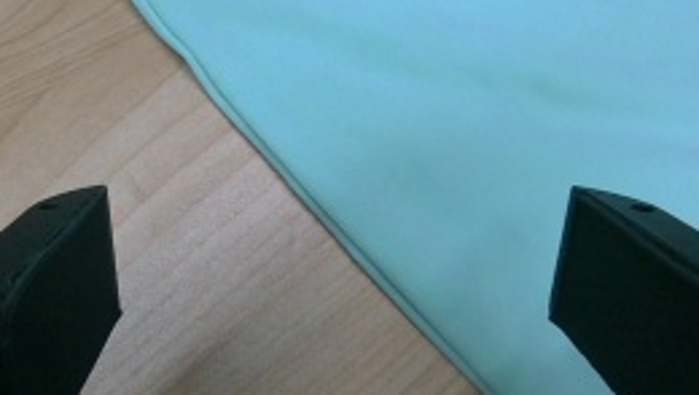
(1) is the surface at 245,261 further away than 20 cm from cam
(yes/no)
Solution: no
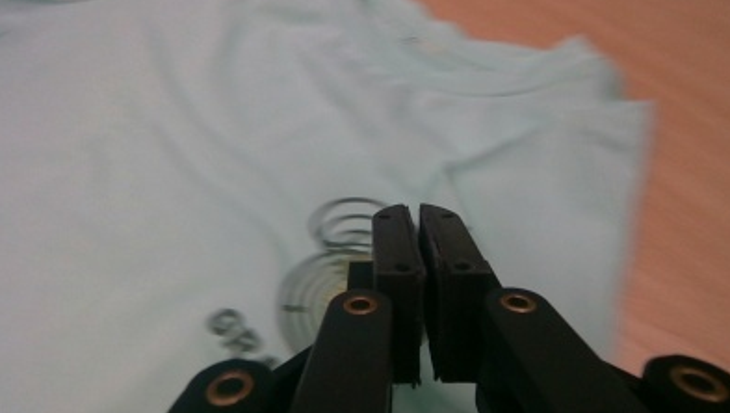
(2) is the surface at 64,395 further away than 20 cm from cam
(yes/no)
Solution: no
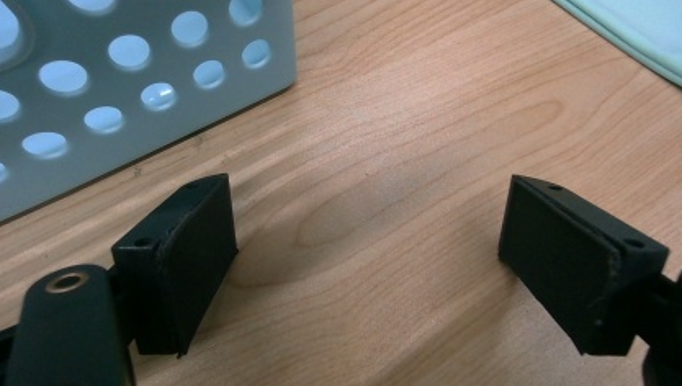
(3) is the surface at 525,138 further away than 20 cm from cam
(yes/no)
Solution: no
